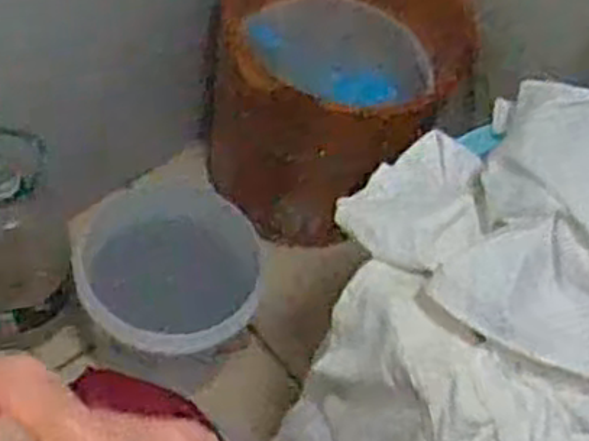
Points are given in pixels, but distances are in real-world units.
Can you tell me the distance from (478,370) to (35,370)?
0.60m

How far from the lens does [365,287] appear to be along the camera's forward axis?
984mm

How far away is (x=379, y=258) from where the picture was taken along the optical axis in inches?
39.20

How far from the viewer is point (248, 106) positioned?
1545 millimetres

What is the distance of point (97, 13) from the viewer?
1.38 meters

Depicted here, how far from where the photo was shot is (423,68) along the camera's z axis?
159.5cm

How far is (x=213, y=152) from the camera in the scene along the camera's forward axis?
1.58m

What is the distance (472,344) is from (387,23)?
2.554 feet

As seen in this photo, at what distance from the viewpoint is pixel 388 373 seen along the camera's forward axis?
97.7cm

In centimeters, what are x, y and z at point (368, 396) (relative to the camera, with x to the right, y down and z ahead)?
(7.0, 17.5, 100.5)

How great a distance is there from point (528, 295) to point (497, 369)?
0.09m

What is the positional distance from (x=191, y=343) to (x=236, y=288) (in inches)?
4.21

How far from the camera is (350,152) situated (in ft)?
4.95

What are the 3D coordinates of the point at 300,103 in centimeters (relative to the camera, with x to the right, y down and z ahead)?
(0.4, -17.3, 149.4)

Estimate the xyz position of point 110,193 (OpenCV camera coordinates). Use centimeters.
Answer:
(-27.1, -4.0, 144.2)

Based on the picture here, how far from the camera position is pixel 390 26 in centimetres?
160.3
